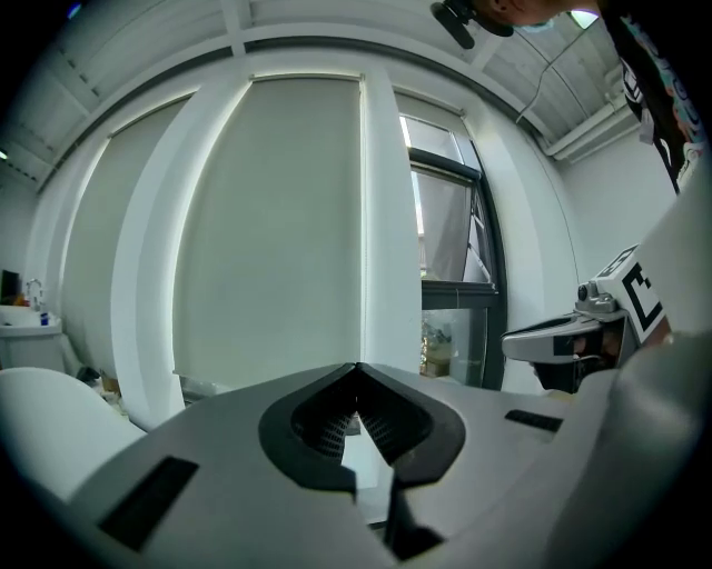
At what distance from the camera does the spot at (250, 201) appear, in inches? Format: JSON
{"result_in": 23.7}
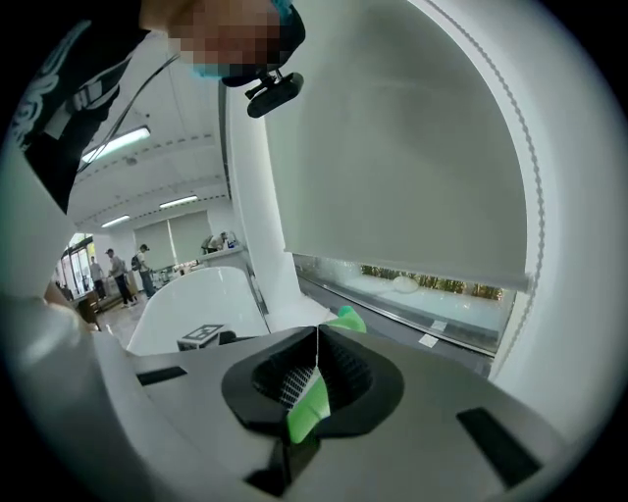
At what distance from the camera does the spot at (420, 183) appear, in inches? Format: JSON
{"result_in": 6.6}
